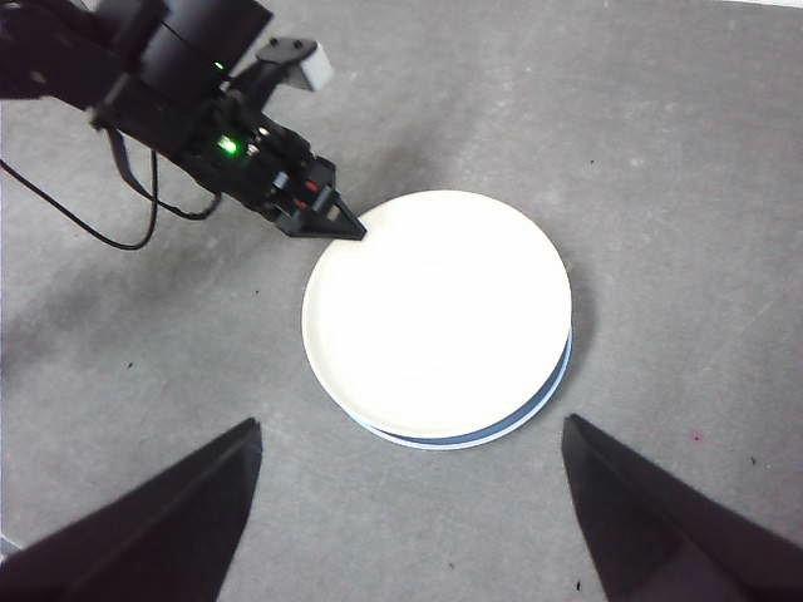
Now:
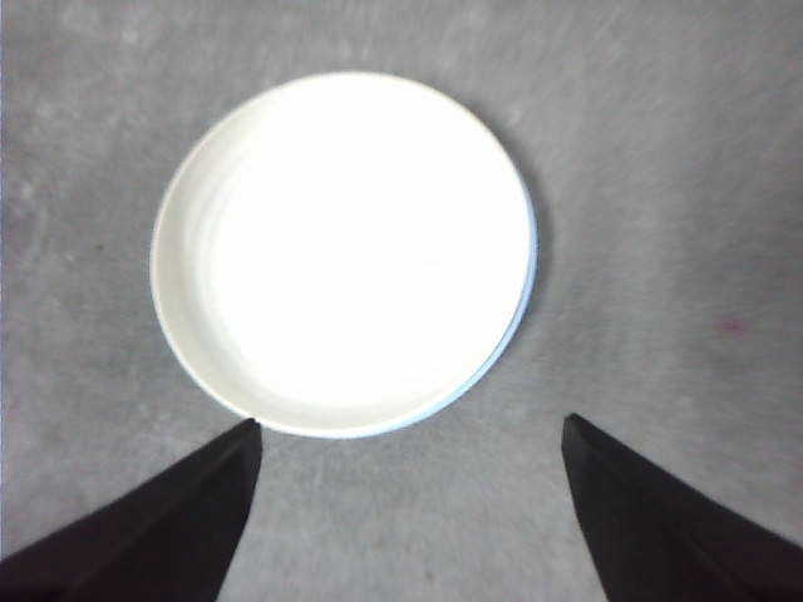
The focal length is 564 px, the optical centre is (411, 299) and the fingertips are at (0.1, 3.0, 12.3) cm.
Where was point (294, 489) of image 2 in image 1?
[363, 485]
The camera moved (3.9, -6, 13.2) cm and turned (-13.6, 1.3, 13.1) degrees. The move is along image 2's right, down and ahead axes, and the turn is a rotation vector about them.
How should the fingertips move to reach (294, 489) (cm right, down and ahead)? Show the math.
Same point in image 1: (363, 485)
Lens distortion: small
With the camera's turn undone = (363, 485) rotated by (13.6, -1.3, -13.1) degrees = (379, 353)
Disparity in y = 353 - 489 = -136 px
Pixels from centre = 353 - 299 = 54 px
Depth = (focal length * move down - pixels from centre * move ahead) / disparity = (564 * (-6) - 54 * 13.2) / (-136) = (-3384 - 712.8) / (-136) = -4096.8 / (-136) = 30.1 cm
Right of the camera = (x - centre x) * depth / focal length = (294 - 411) * 30.1 / 564 = -6.2 cm
Down from the camera = (y - centre y) * depth / focal length = (489 - 299) * 30.1 / 564 = 10.1 cm
From the fingertips = (right, down, depth) - fingertips = (-6.2, 10.1, 30.1) - (0.1, 3.0, 12.3) = (-6.3, 7.1, 17.8) cm
Would the fingertips close on that exact spot? no
